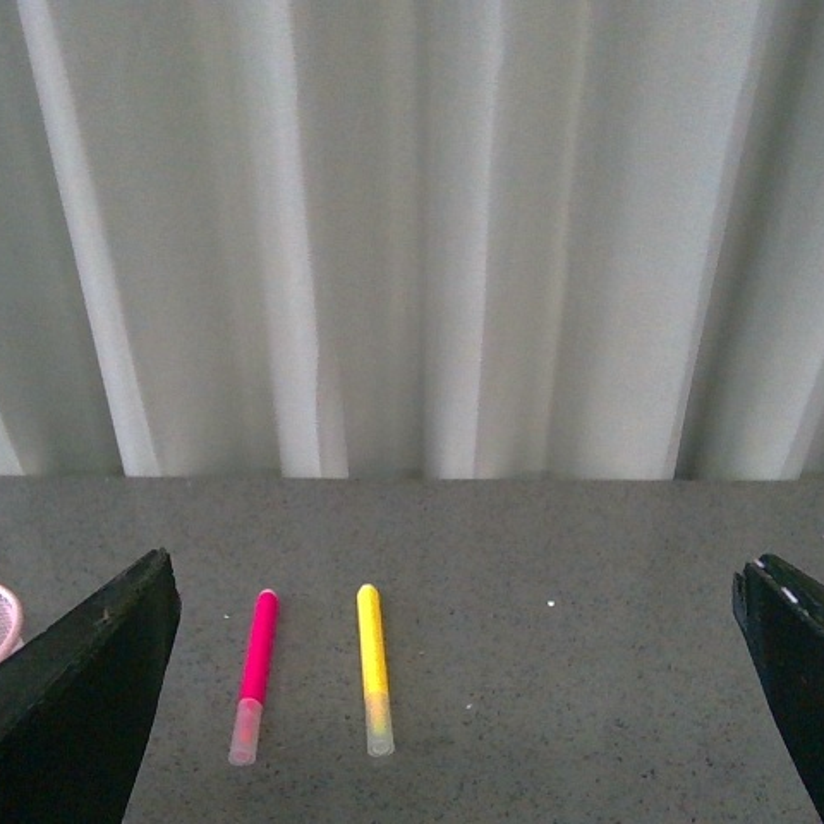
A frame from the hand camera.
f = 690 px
Still short of the yellow marker seen at x=373, y=651 after the jaws advance 40 cm straight ahead? Answer yes or no. No.
How far is the fingertip position from the pink pen seen at x=261, y=636? (Unit: centimeters) Leave out the unit. 40.2
how much left or right till im lined up with the yellow marker seen at x=373, y=651
(Unit: centimeters) Leave out the unit. Positive means right. -2.0
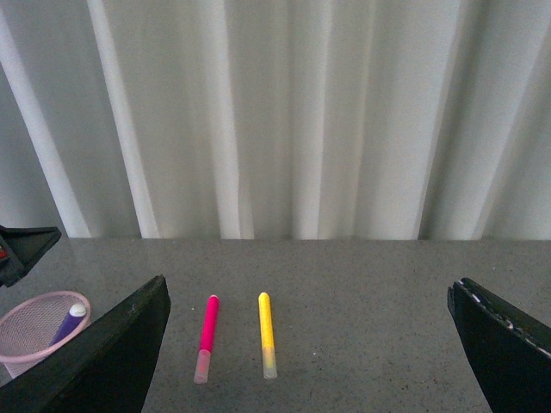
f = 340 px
Still short of the yellow marker seen at x=267, y=331 after the jaws advance 50 cm straight ahead? Answer yes or no. No.
How far is the fingertip position from the pink pen seen at x=207, y=337? (Unit: centimeters) Leave out the unit. 38.2
how much left or right till im lined up with the yellow marker seen at x=267, y=331
(Unit: centimeters) Leave out the unit. Positive means right. -2.0
